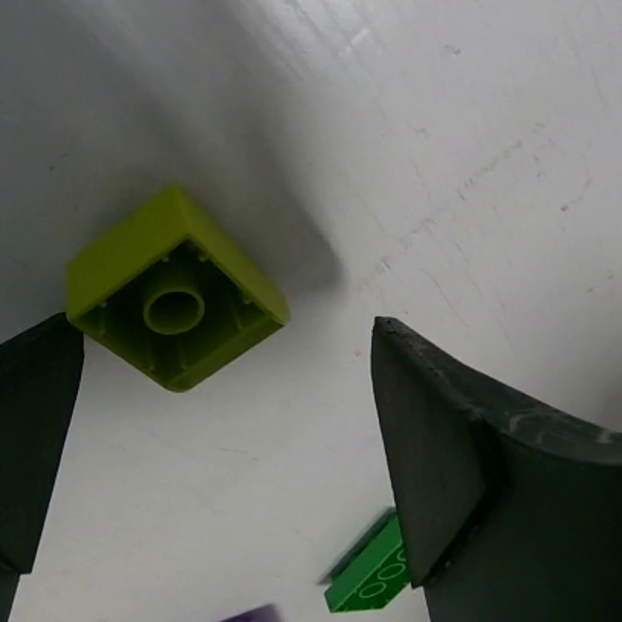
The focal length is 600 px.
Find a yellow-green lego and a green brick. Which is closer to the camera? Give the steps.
Yellow-green lego: at (162, 289), depth ≈ 12.6 cm
Green brick: at (370, 576), depth ≈ 26.5 cm
Compare the depths: 12.6 < 26.5
Answer: yellow-green lego
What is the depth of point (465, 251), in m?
0.170
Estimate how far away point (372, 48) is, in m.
0.126
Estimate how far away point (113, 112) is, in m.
0.120
